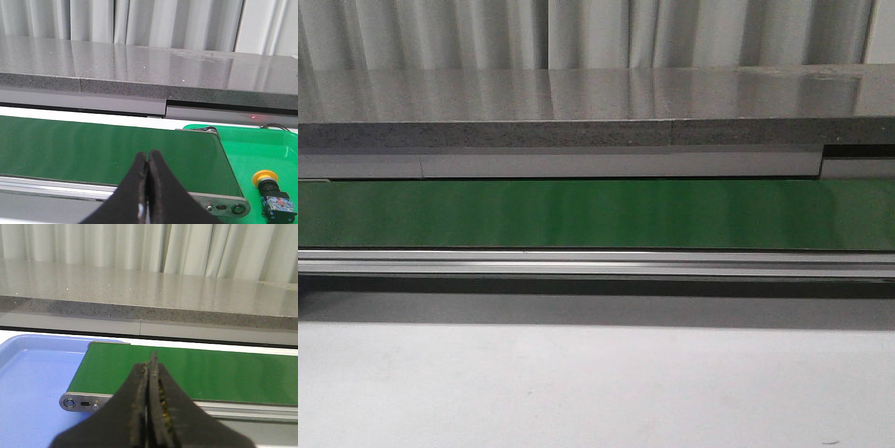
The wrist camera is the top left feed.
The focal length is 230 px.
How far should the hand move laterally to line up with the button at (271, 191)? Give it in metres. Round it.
0.18 metres to the right
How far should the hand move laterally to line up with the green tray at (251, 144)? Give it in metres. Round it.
0.22 metres to the right
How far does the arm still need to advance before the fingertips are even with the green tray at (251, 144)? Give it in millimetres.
346 millimetres
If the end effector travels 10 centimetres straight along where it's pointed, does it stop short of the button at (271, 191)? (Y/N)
Y
